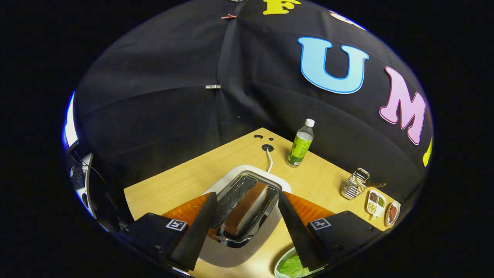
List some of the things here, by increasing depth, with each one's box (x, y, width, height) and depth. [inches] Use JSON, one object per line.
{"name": "bread slice", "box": [225, 182, 43, 54], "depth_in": 4.8}
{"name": "green labeled bottle", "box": [286, 119, 29, 48], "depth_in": 16.0}

